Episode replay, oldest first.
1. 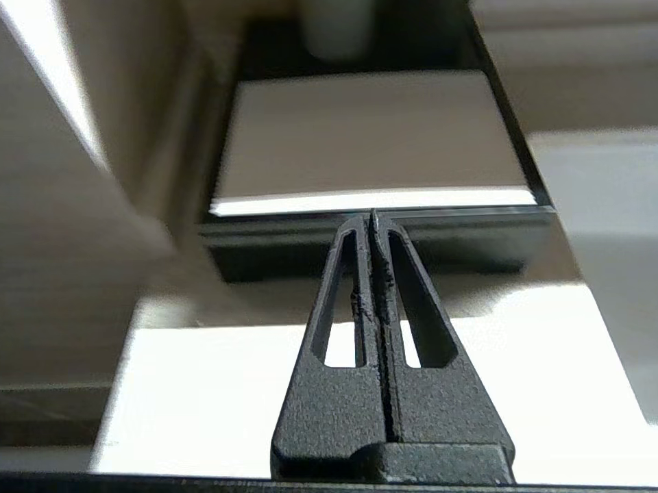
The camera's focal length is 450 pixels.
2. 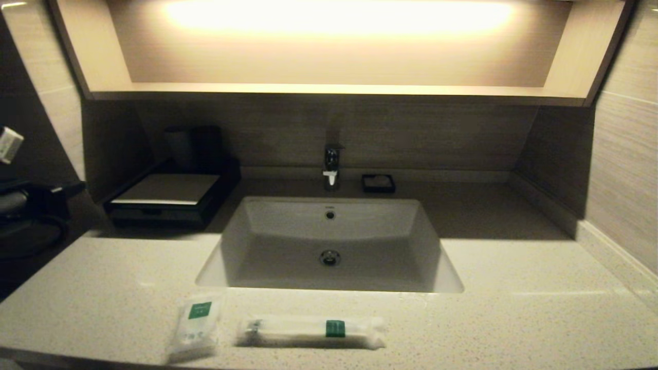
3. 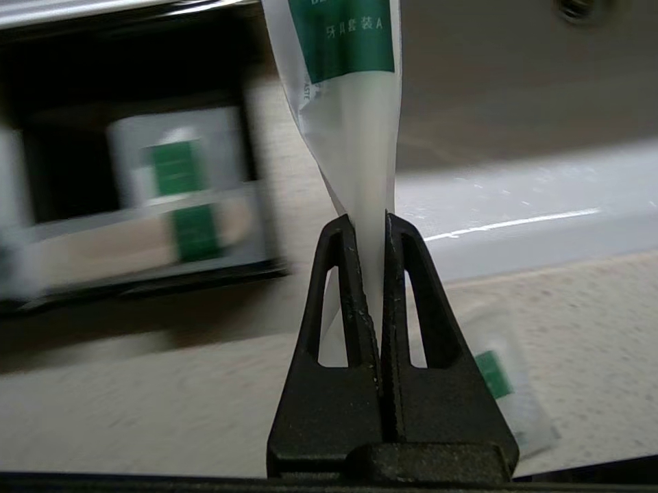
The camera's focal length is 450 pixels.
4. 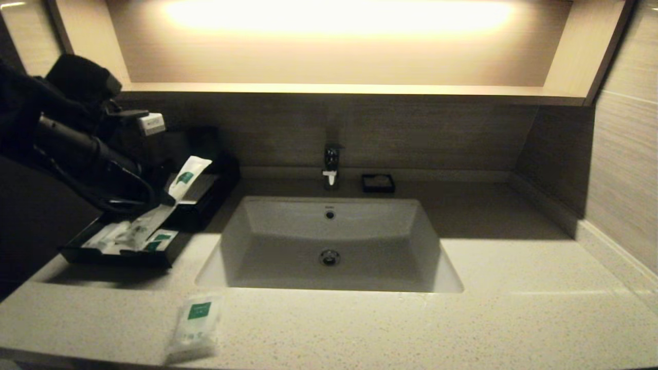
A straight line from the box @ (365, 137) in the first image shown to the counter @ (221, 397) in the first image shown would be 0.20 m long.
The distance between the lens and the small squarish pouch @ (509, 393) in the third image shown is 0.26 m.
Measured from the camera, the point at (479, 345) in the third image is 0.26 m away.
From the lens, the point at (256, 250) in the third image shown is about 0.23 m away.
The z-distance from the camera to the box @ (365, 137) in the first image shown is 0.32 m.
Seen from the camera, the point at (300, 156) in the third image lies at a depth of 0.27 m.
